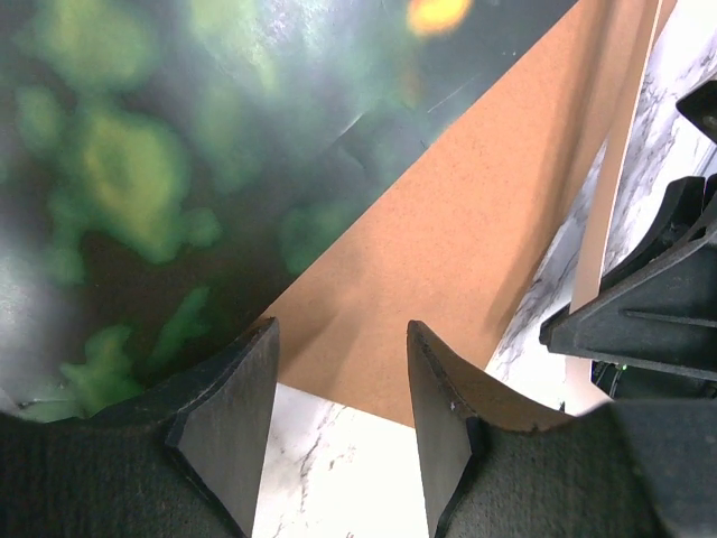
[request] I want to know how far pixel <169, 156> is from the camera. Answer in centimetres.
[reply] Pixel <169, 156> sits about 11.8 centimetres away.
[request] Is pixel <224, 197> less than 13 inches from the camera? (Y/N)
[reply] Y
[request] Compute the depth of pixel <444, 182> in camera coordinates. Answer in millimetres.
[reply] 185 millimetres, roughly.
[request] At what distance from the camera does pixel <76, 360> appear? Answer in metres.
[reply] It's about 0.119 metres away.
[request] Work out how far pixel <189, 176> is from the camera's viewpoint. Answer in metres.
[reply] Around 0.123 metres.
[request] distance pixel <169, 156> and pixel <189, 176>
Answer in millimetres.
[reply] Straight line: 7 millimetres.
